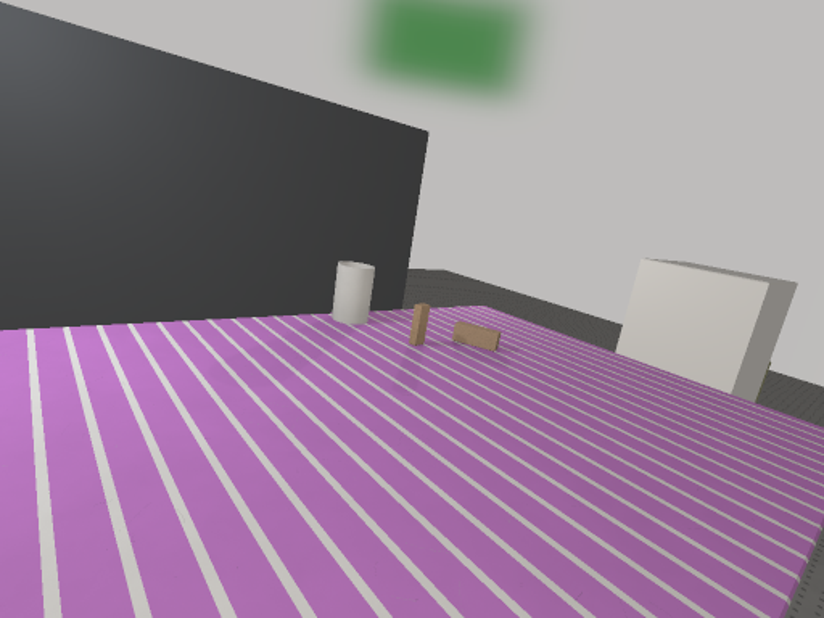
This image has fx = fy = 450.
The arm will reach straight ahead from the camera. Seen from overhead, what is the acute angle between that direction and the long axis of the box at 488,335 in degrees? 68
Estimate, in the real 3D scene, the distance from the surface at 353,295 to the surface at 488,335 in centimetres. 23
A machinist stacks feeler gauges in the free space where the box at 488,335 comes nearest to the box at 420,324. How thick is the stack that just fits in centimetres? 6
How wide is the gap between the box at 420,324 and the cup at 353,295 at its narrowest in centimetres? 10
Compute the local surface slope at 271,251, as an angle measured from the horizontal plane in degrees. 90
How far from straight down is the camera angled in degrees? 77
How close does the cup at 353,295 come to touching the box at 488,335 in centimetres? 15
